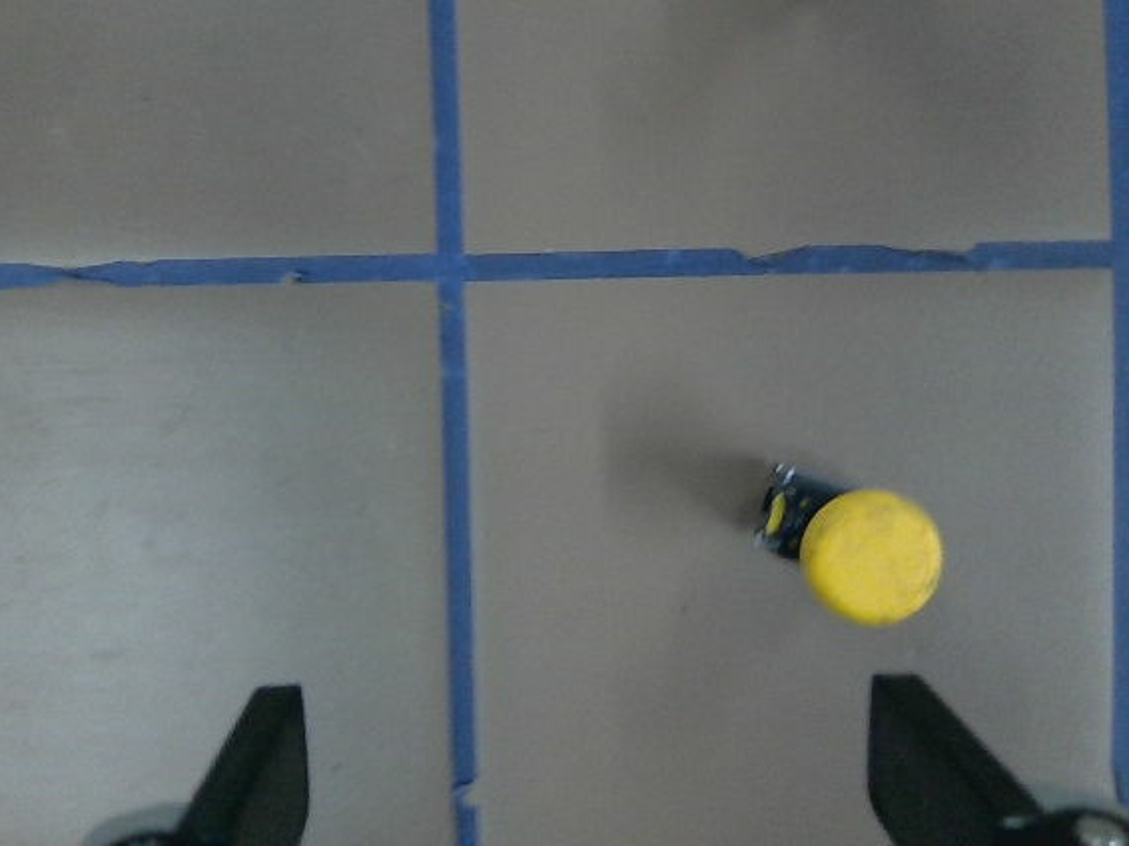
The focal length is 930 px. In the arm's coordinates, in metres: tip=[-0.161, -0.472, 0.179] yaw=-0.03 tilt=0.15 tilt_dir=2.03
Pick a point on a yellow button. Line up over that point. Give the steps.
Yellow button: at (870, 547)
Where the gripper would land: (587, 537)
Offset right in the picture ≈ 0.081 m
Offset up in the picture ≈ 0.008 m
Picture right, in the arm's axes = (cos(yaw), sin(yaw)) = (cos(-0.03), sin(-0.03)) = (1.000, -0.030)
Picture up, in the arm's axes = (-sin(yaw), cos(yaw)) = (0.030, 1.000)
Move = offset right × picture right + offset up × picture up = 0.081 × (1.000, -0.030) + 0.008 × (0.030, 1.000) = (0.081, 0.006) m
New position = tip + move = (-0.161, -0.472) + (0.081, 0.006) = (-0.080, -0.466) m
Length of the move = √(0.081² + 0.006²) = 0.081 m
Lined up to begin with (within 0.02 m)? 0.081 ≥ 0.02, so no
